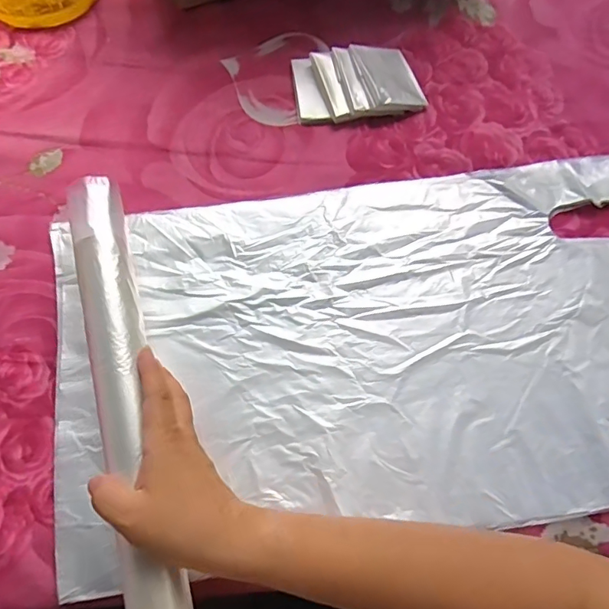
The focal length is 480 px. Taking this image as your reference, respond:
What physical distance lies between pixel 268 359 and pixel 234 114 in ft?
0.881

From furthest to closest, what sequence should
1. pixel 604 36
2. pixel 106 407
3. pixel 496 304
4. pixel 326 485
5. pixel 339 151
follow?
pixel 604 36, pixel 339 151, pixel 496 304, pixel 326 485, pixel 106 407

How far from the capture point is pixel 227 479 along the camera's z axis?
370 mm

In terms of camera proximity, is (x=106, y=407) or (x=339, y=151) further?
(x=339, y=151)

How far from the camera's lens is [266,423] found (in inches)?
15.27

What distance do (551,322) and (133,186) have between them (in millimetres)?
405

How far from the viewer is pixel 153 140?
488 mm

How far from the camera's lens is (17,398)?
15.36 inches

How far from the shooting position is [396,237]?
1.482 ft

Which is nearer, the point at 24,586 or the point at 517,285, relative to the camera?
the point at 24,586

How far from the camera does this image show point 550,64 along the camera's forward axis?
0.532 metres

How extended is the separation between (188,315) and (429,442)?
22.9 cm

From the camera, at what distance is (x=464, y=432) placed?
39.3cm

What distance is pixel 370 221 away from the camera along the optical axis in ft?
1.497

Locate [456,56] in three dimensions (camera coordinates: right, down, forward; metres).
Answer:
(0.167, -0.271, 0.535)

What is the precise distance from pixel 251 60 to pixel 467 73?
0.771 feet

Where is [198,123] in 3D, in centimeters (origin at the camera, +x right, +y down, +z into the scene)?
(-11.0, -18.6, 49.9)

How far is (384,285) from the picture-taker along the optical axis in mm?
434

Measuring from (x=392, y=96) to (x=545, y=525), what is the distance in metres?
0.412

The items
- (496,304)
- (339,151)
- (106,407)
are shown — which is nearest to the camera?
(106,407)

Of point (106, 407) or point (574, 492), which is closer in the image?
point (106, 407)

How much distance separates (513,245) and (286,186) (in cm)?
22.1

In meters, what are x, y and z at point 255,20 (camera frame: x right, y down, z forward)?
(-0.055, -0.318, 0.545)
